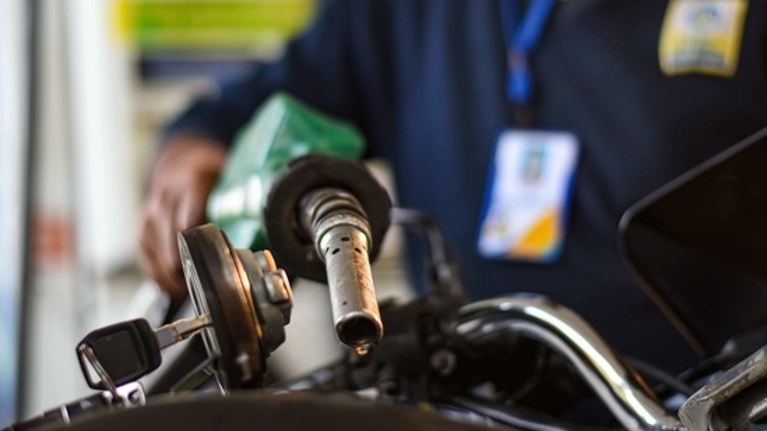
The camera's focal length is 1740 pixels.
the fuel nozzle seen at (333,237) z-depth	73.9 centimeters
